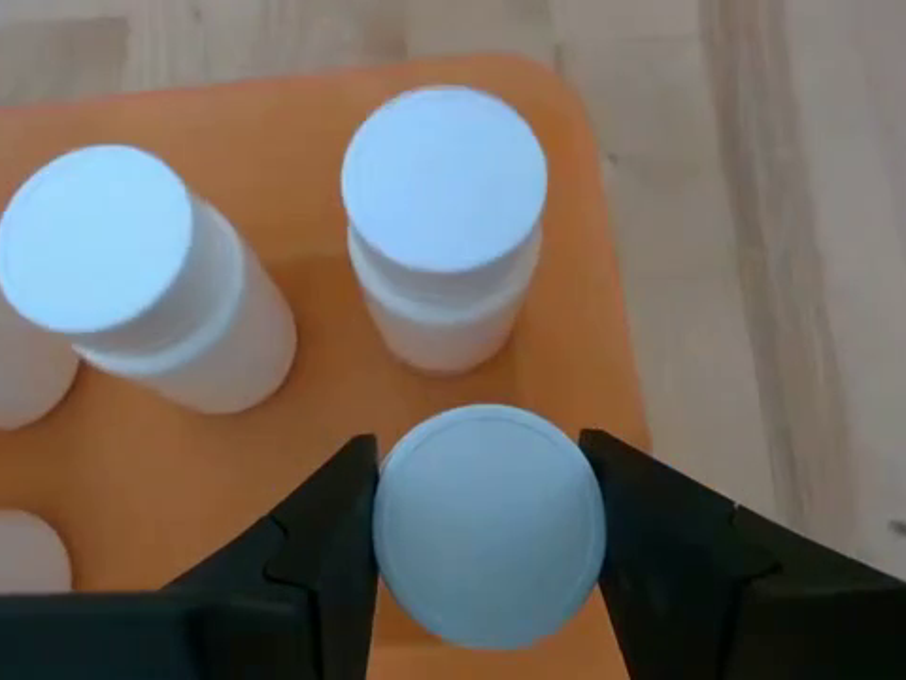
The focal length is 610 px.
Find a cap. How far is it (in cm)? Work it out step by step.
Location: (489, 507)
Opposite edges: (374, 527), (603, 527)
Apparent span = 603 - 374 = 229 px
Actual span: about 3.2 cm
Distance from the camera = focal length * actual span / apparent span = 610 * 3.2 / 229 = 8.5 cm
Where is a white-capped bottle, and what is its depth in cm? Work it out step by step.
Location: (442, 172)
Opposite edges: (348, 229), (538, 229)
Apparent span = 538 - 348 = 190 px
Actual span: about 3.1 cm
Distance from the camera = focal length * actual span / apparent span = 610 * 3.1 / 190 = 10.0 cm
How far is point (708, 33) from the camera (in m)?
0.190
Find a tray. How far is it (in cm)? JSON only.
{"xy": [150, 478], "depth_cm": 16.3}
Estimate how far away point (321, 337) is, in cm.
16.9
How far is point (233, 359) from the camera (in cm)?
13.3
